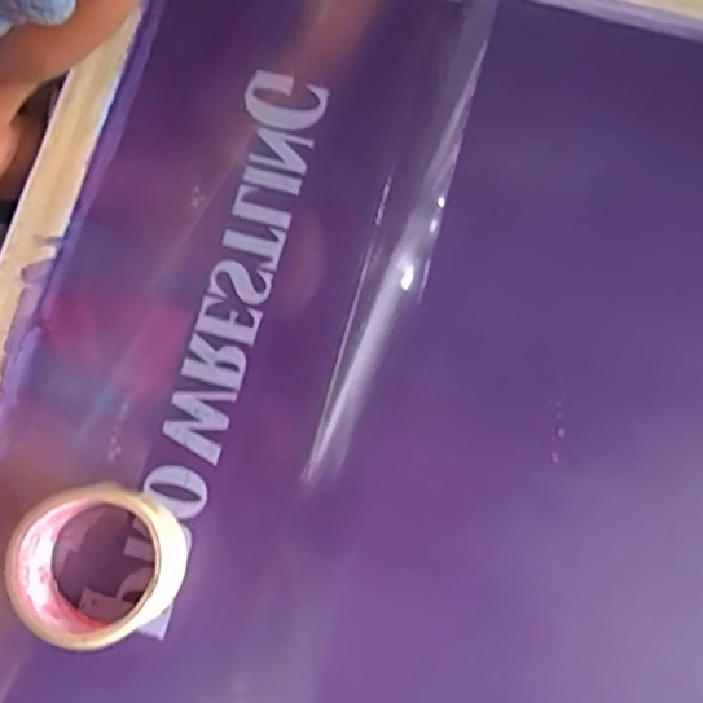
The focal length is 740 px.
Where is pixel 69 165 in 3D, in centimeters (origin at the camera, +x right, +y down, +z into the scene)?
(-19.8, -13.1, 51.7)

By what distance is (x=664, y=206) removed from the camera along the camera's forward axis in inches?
20.69

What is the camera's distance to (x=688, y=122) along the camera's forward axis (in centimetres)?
52.8

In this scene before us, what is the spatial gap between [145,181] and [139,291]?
9.6 cm

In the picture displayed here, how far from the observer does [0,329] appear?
493 mm

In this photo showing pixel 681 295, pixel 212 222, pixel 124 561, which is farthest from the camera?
pixel 212 222

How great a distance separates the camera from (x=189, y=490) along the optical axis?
1.560ft

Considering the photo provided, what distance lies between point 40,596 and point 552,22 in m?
0.517

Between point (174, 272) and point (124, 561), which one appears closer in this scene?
point (124, 561)

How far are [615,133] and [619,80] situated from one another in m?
0.038

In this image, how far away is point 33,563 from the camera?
0.441 meters

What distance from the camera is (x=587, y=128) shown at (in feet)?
1.782

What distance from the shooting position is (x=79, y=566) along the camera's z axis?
466 mm

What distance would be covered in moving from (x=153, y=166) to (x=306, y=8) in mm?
184

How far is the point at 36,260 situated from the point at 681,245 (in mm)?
445

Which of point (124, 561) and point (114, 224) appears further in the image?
point (114, 224)

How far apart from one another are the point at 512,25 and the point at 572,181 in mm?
124

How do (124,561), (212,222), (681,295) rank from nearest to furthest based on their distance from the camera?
(124,561)
(681,295)
(212,222)

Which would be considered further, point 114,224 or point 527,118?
point 114,224

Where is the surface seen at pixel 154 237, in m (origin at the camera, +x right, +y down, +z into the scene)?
(-0.172, -0.100, 0.648)

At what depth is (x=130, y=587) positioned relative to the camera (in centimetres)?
46.3

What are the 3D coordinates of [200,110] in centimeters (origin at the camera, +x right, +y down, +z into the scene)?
(-12.5, -19.9, 60.9)

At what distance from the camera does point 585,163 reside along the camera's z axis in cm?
54.3
